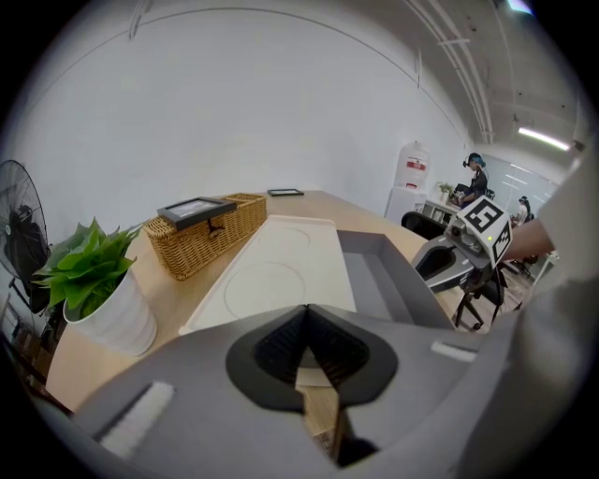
Depth reading at pixel x=314, y=249?
(A) 9 cm (B) 43 cm (C) 20 cm
(C)
Say the depth of pixel x=353, y=133.
(A) 88 cm (B) 162 cm
(A)
Tell me how far into the scene pixel x=359, y=185 sits, measured from the camera.
(A) 52 cm (B) 112 cm
(B)
How far away does pixel x=291, y=126 sit from the point where this was shot?
(A) 146 cm (B) 75 cm
(B)
How much more distant than pixel x=290, y=297 is pixel x=181, y=225?
(A) 2 cm (B) 6 cm (C) 3 cm (D) 4 cm
(D)
In this picture, how far from the camera is pixel x=285, y=113?
(A) 35 cm (B) 18 cm (C) 9 cm (D) 69 cm
(D)
how far between pixel x=353, y=133 and pixel x=181, y=225
(A) 119 cm (B) 58 cm
(A)
